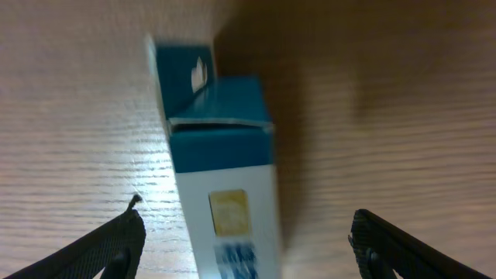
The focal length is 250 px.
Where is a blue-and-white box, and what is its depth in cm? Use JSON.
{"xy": [218, 122], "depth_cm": 4.7}
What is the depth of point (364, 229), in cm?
8.6
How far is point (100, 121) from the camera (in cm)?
13.0
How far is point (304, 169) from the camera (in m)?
0.132
